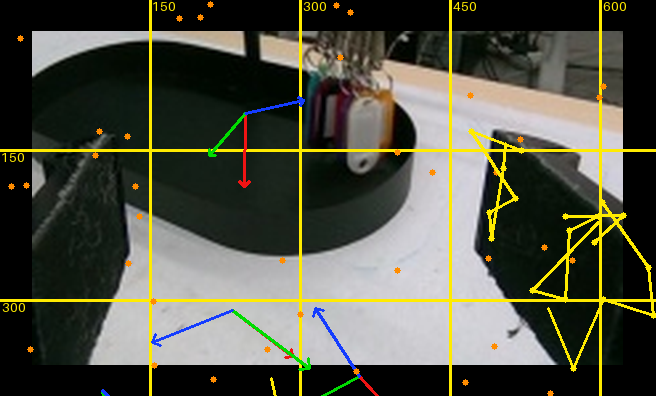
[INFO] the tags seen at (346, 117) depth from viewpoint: 338 mm
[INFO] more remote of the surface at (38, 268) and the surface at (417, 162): The surface at (417, 162)
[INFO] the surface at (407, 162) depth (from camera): 323 mm
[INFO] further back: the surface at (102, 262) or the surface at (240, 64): The surface at (240, 64)
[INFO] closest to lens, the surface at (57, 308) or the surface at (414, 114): The surface at (57, 308)
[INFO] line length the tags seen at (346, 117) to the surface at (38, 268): 279 mm
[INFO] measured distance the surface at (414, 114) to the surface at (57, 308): 374 mm
